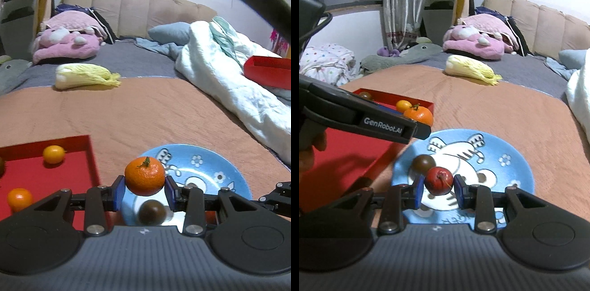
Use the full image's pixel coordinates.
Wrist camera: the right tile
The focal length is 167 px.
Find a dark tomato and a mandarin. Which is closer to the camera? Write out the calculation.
Dark tomato: at (424, 164), depth ~ 23.5 cm
Mandarin: at (419, 115), depth ~ 20.1 cm
Depths: 20.1 < 23.5
Closer to the camera: mandarin
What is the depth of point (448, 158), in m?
0.283
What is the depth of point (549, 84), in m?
0.645
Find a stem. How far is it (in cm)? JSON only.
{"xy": [439, 176], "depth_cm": 13.1}
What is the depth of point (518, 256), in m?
0.038
